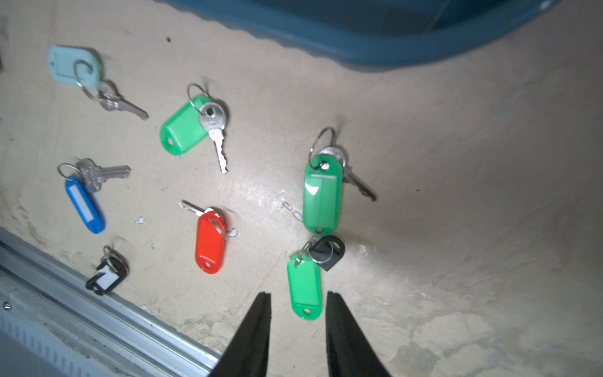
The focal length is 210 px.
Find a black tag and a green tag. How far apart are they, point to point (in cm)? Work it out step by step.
Black tag: at (327, 250), depth ≈ 13.5 cm
Green tag: at (304, 276), depth ≈ 14.4 cm
Difference in the image plane ≈ 2.4 cm
Depth difference = 14.4 - 13.5 = 0.9 cm
Distance = √(difference in the image plane² + depth difference²) = √(2.4² + 0.9²) = 2.6 cm
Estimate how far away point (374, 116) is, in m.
0.117
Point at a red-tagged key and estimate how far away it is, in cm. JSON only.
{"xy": [210, 224], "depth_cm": 14.8}
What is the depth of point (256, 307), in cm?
8.3
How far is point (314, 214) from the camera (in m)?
0.132
